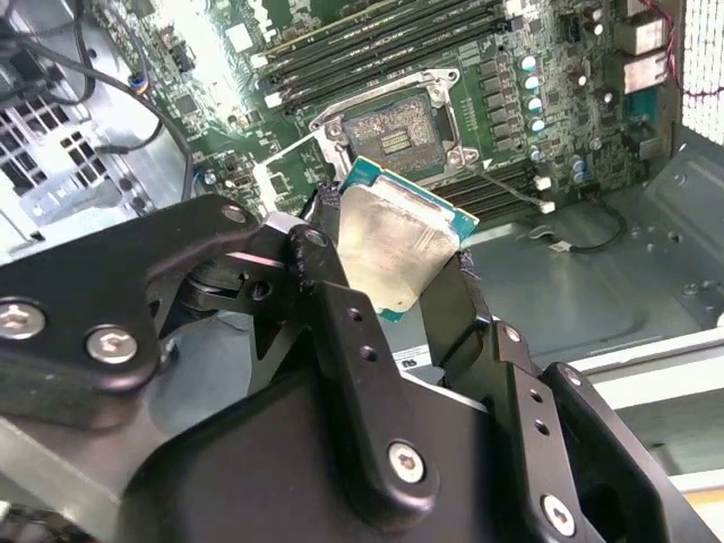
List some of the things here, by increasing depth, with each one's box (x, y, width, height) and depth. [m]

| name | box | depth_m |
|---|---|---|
| red cable | [639, 0, 85, 98] | 0.249 |
| black cable | [15, 37, 178, 163] | 0.252 |
| black cable | [106, 3, 44, 84] | 0.271 |
| green motherboard | [119, 0, 537, 222] | 0.274 |
| black cable | [45, 0, 51, 106] | 0.276 |
| black cable | [569, 199, 59, 56] | 0.288 |
| metal CPU socket | [342, 95, 104, 79] | 0.302 |
| black cable | [95, 119, 69, 36] | 0.319 |

